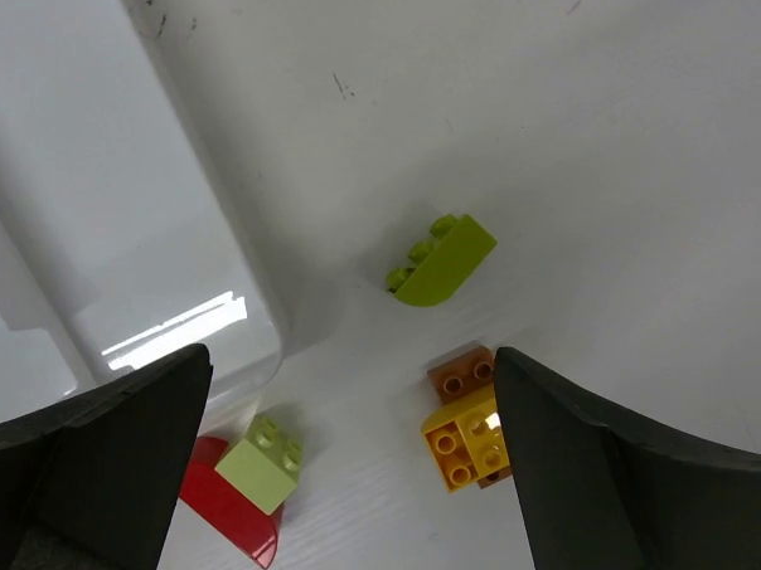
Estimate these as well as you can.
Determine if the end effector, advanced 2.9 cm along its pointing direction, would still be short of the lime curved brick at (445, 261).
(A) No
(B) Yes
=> B
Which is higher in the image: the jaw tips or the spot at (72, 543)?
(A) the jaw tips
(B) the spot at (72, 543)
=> A
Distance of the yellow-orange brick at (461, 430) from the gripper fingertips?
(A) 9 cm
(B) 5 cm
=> A
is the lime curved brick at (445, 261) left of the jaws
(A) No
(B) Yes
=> A
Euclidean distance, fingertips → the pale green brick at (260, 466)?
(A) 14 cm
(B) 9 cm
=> B
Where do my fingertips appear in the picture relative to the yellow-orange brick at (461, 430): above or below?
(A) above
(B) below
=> A
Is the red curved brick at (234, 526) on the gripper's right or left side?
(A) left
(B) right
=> A
